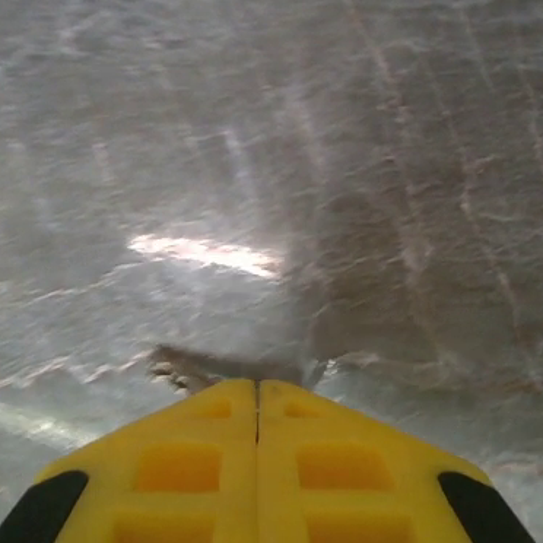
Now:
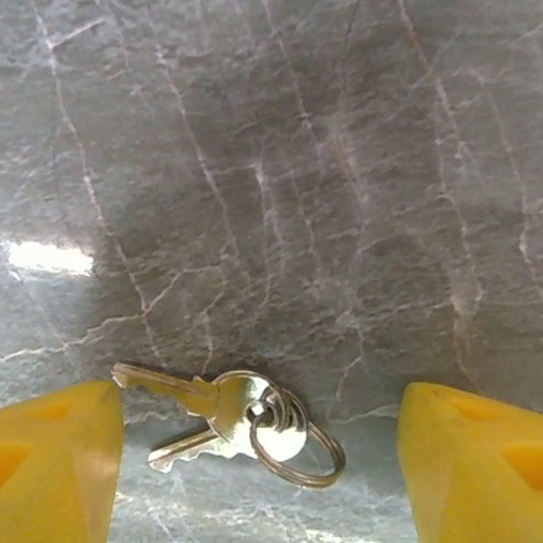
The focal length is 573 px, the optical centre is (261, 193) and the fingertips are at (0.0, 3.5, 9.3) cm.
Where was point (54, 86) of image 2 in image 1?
[71, 69]
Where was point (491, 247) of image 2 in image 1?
[435, 205]
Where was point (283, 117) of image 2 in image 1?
[249, 89]
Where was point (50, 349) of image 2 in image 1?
[76, 290]
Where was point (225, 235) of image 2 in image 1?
[207, 193]
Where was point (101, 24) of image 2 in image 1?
[105, 16]
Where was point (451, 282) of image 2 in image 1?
[402, 238]
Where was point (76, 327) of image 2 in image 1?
[95, 272]
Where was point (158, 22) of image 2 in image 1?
[147, 12]
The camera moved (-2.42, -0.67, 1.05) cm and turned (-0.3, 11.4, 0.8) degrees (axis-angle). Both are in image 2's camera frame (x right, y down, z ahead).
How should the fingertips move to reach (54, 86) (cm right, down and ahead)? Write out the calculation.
Same point in image 1: (71, 69)
Lens distortion: small
With the camera's turn undone = (71, 69) rotated by (0.3, -11.4, -0.8) degrees = (-69, 58)
Shift in x = -69 − 54 = -123 px
Pixels from centre = -69 − 261 = -330 px
Depth = (focal length × move right − pixels from centre × move ahead) ÷ shift = (573 × (-2.42) − (-330) × 1.05) ÷ (-123) = (-1386.66 − (-346.5)) ÷ (-123) = -1040.16 ÷ (-123) = 8.5 cm
Right of the camera = (x − centre x) × depth ÷ focal length = (54 − 261) × 8.5 ÷ 573 = -3.1 cm
Down from the camera = (y − centre y) × depth ÷ focal length = (86 − 193) × 8.5 ÷ 573 = -1.6 cm
Offset = (right, down, depth) − fingertips = (-3.1, -1.6, 8.5) − (0.0, 3.5, 9.3) = (-3.1, -5.1, -0.8) cm
Between the fingers? no
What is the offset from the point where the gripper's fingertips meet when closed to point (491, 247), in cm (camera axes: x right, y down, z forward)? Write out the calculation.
Same point in image 1: (435, 205)
Lens distortion: small
With the camera's turn undone = (435, 205) rotated by (0.3, -11.4, -0.8) degrees = (316, 200)
Shift in x = 316 − 491 = -175 px
Pixels from centre = 316 − 261 = 55 px
Depth = (focal length × move right − pixels from centre × move ahead) ÷ shift = (573 × (-2.42) − 55 × 1.05) ÷ (-175) = (-1386.66 − 57.75) ÷ (-175) = -1444.41 ÷ (-175) = 8.3 cm
Right of the camera = (x − centre x) × depth ÷ focal length = (491 − 261) × 8.3 ÷ 573 = 3.3 cm
Down from the camera = (y − centre y) × depth ÷ focal length = (247 − 193) × 8.3 ÷ 573 = 0.8 cm
Offset = (right, down, depth) − fingertips = (3.3, 0.8, 8.3) − (0.0, 3.5, 9.3) = (3.3, -2.7, -1.0) cm
Between the fingers? no
